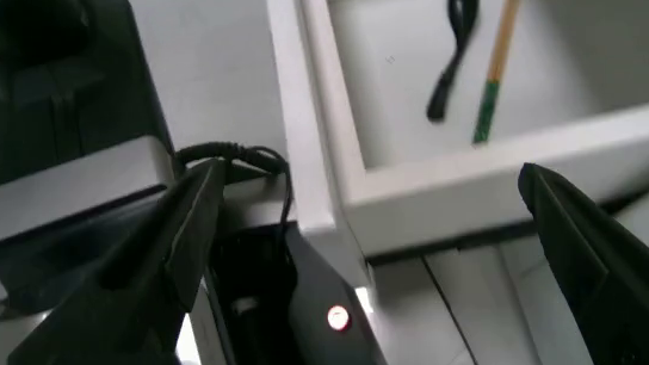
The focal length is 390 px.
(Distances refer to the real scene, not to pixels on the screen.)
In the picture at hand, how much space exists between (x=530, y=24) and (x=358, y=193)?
34.4 centimetres

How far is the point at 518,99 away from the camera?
0.40 metres

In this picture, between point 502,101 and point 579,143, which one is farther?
point 502,101

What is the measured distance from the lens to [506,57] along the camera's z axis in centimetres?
41.9

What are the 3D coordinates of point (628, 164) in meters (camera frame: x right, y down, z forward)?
(0.201, -0.012, 0.245)

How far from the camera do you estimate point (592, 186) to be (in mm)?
271

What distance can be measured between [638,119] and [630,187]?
0.09m

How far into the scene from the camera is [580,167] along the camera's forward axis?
24.1cm

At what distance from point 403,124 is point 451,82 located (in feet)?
0.22

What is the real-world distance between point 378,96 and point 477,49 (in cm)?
12.7

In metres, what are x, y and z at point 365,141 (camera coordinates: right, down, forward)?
(0.043, -0.043, 0.407)

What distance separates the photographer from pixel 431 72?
0.43m

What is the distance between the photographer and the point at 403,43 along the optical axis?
448 mm

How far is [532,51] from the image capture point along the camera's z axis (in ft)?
1.37

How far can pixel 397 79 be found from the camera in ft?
1.41

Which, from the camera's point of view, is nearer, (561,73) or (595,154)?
(595,154)

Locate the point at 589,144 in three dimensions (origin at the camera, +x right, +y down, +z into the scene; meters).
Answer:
(0.159, -0.023, 0.224)

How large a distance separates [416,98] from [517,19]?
0.520 ft

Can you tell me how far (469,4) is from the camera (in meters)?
0.42

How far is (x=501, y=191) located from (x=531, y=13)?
0.30m

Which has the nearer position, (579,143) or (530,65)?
(579,143)
